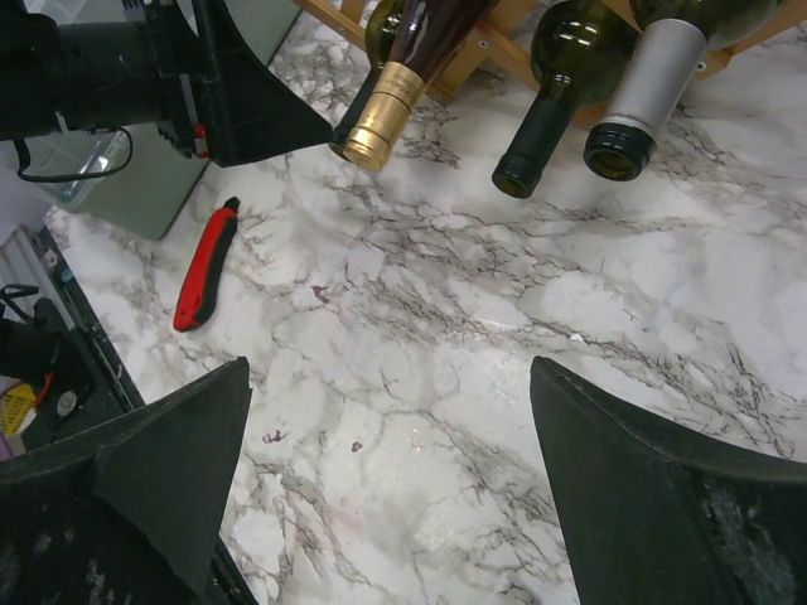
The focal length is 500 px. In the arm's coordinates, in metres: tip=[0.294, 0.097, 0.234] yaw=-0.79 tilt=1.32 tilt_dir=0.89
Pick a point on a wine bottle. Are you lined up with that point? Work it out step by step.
Wine bottle: at (435, 25)
Spot straight below the gripper: (529, 458)
Error right in the picture ≈ -0.003 m
Error up in the picture ≈ 0.242 m
Picture right, in the arm's axes = (cos(yaw), sin(yaw)) = (cos(-0.79), sin(-0.79)) = (0.704, -0.710)
Picture up, in the arm's axes = (-sin(yaw), cos(yaw)) = (0.710, 0.704)
Move = error right × picture right + error up × picture up = -0.003 × (0.704, -0.710) + 0.242 × (0.710, 0.704) = (0.170, 0.172) m
Goal = tip + move = (0.294, 0.097) + (0.170, 0.172) = (0.464, 0.269) m
Distance to move = √(0.170² + 0.172²) = 0.242 m
Lined up (within 0.02 m)? 0.242 ≥ 0.02, so no
